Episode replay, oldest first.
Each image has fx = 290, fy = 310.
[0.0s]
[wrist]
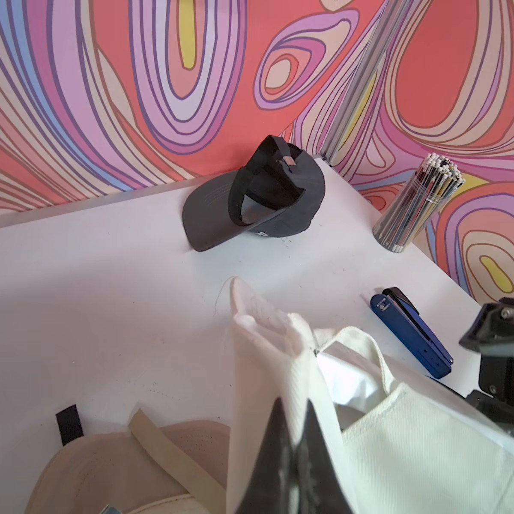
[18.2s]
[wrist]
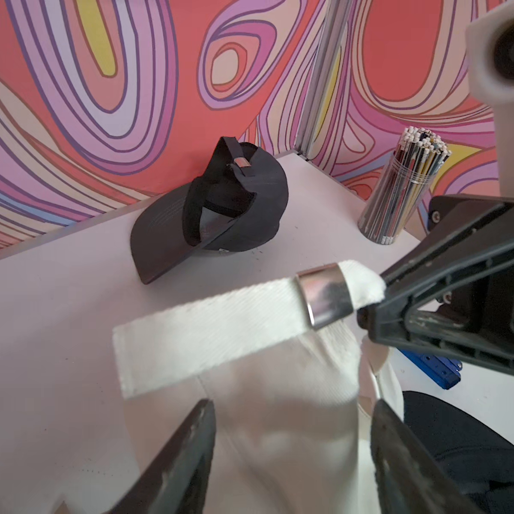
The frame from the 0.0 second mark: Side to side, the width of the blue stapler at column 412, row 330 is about fifty-one millimetres.
